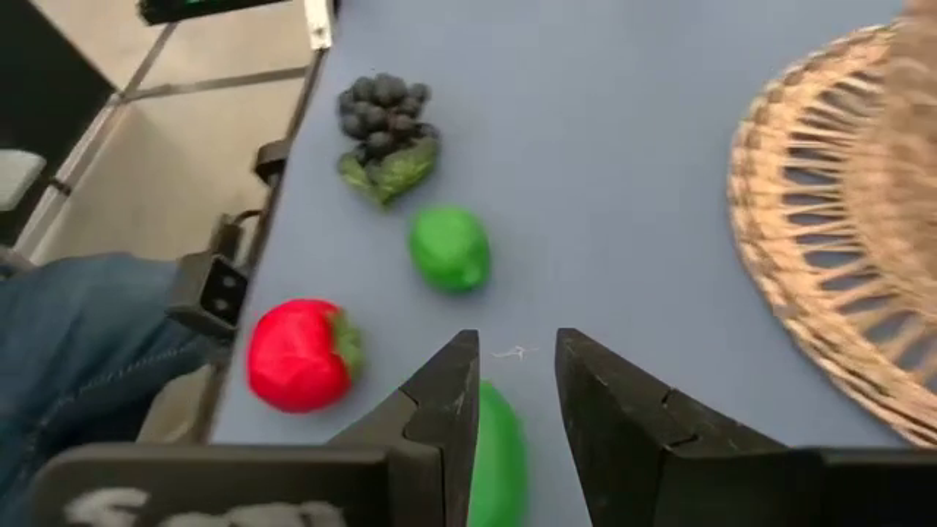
Q: Please find the distance between the green round seen at (501,447) and the gripper's fingertips.
A: approx 13 cm
